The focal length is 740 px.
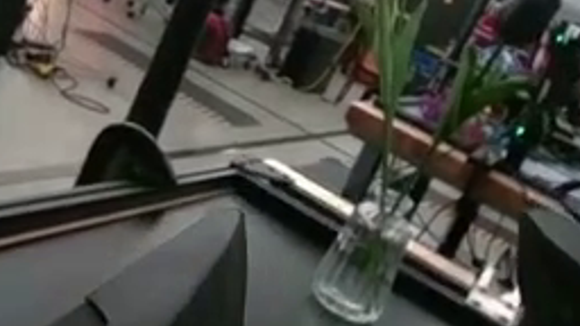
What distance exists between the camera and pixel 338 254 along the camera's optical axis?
662 millimetres

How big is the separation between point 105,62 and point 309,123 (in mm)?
1508

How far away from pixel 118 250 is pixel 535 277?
0.51 m

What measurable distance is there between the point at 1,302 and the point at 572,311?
424 mm

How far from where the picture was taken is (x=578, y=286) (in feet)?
0.28

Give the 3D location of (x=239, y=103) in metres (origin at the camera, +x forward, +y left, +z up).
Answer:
(4.999, 0.339, 0.413)

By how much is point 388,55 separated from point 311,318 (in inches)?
8.83

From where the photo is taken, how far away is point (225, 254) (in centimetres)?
8.8

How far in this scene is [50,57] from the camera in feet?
13.34

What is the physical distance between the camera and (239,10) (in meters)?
5.90

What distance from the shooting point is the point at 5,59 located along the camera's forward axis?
3.81m

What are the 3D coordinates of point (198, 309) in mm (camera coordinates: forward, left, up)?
(78, 9, -15)

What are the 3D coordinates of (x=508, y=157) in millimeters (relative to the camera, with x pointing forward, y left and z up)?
(1859, -561, 16)

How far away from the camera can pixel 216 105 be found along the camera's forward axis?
4.71m

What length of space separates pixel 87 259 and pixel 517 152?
1.52m

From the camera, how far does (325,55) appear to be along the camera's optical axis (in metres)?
6.12

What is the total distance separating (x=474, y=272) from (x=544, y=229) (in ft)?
2.63

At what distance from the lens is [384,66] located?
605mm
